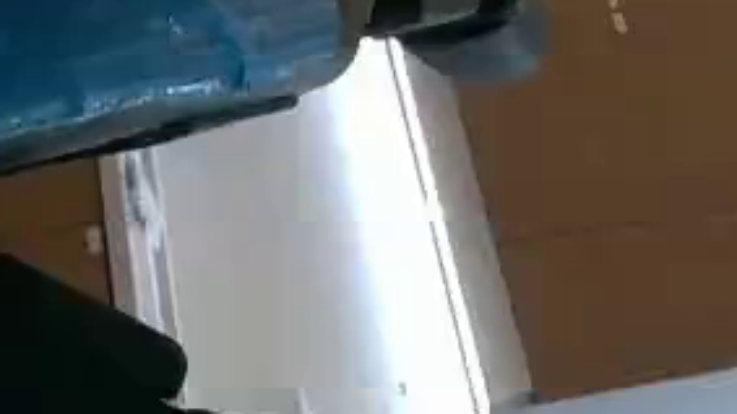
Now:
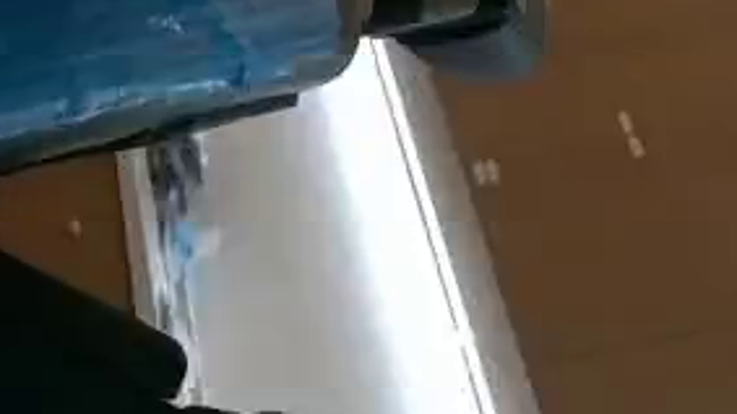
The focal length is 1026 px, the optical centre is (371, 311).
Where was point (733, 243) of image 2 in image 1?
[711, 129]
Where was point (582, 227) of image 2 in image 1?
[560, 105]
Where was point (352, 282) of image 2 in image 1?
[324, 150]
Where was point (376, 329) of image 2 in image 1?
[346, 199]
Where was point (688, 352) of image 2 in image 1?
[659, 238]
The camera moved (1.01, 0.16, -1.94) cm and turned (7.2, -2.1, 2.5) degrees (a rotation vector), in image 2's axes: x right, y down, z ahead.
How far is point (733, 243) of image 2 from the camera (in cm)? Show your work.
Same point in image 1: (711, 129)
Lens distortion: small
Without the rotation = (711, 129) rotated by (-7.2, 2.1, -2.5) degrees = (742, 243)
Shift in x = 742 - 733 = 9 px, too small to triangulate
Estimated depth ≈ 193.2 cm
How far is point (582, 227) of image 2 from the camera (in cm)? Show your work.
Same point in image 1: (560, 105)
Lens distortion: small
Without the rotation = (560, 105) rotated by (-7.2, 2.1, -2.5) degrees = (589, 227)
Shift in x = 589 - 582 = 7 px, too small to triangulate
Estimated depth ≈ 195.5 cm
